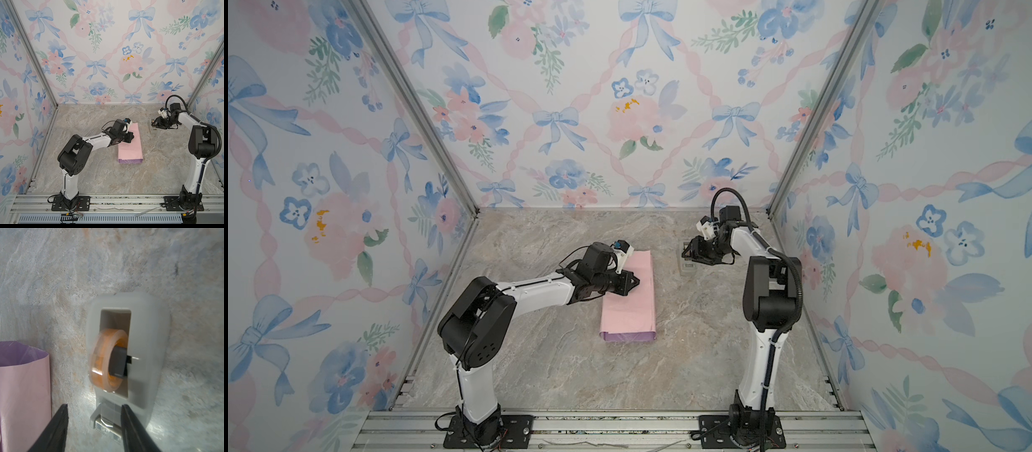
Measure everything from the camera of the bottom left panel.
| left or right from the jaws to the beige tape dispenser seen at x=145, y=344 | right |
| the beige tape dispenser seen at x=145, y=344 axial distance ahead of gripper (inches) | 0.2 |
